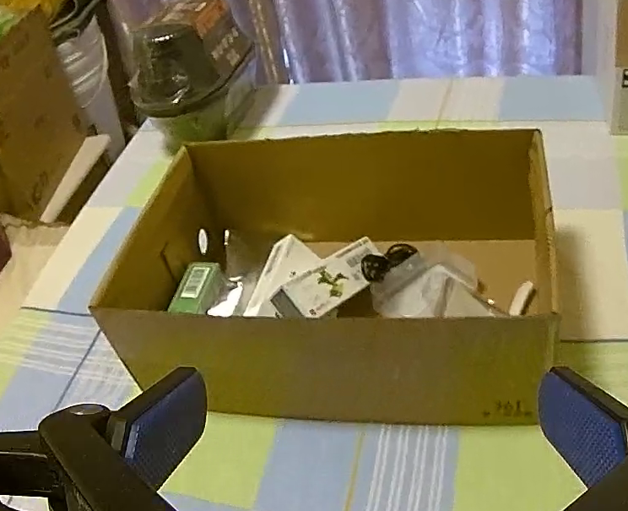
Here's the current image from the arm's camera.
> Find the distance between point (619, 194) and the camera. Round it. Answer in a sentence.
In camera coordinates, point (619, 194) has a depth of 63 centimeters.
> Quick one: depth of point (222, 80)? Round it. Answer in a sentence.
The depth of point (222, 80) is 82 centimeters.
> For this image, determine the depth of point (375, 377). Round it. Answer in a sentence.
Along the camera's viewing axis, point (375, 377) is 46 centimeters out.
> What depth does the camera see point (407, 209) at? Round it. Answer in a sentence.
Point (407, 209) sits 63 centimeters from the camera.
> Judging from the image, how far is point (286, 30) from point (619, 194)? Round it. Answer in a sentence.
Measured point to point, point (286, 30) and point (619, 194) are 140 centimeters apart.
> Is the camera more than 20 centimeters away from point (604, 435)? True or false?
false
